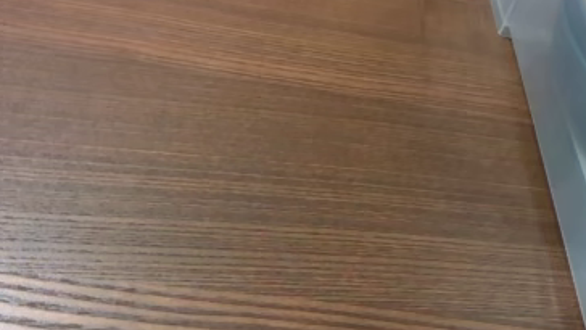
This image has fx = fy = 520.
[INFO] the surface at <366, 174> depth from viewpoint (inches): 9.8
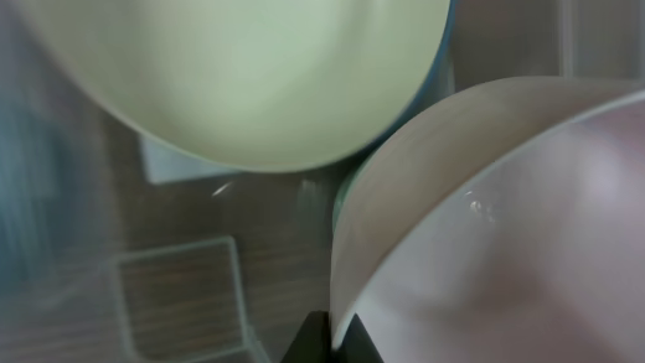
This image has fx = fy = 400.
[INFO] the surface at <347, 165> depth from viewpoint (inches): 11.1
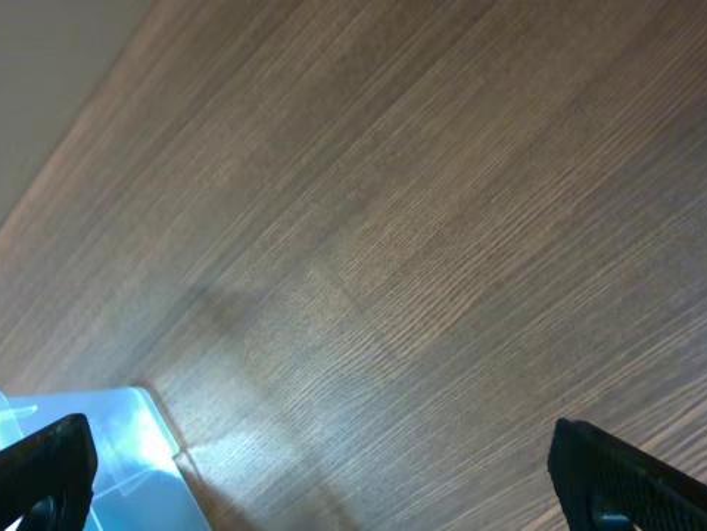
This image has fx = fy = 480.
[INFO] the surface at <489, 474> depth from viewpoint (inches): 12.0
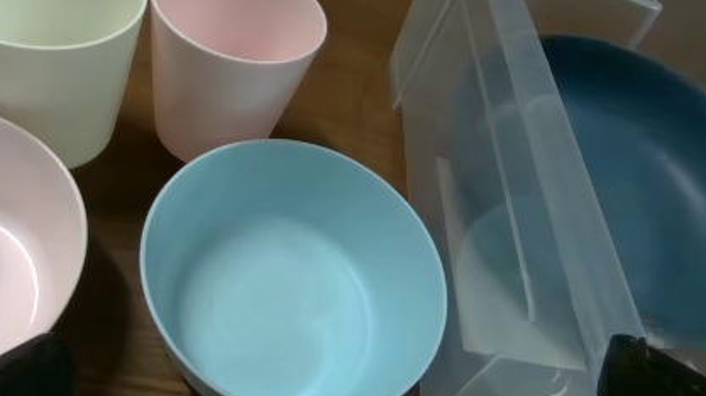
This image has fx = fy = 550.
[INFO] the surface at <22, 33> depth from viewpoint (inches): 9.4
